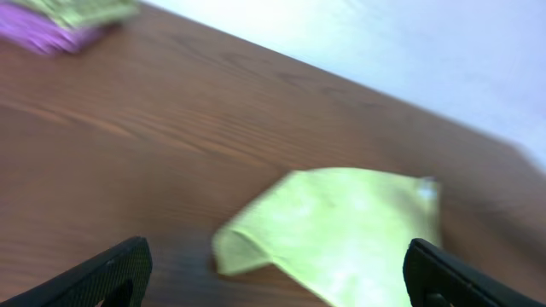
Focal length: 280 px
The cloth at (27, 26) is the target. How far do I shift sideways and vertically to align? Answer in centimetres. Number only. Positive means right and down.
(-27.7, -6.5)
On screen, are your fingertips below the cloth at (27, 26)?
Yes
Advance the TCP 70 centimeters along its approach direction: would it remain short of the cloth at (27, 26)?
No
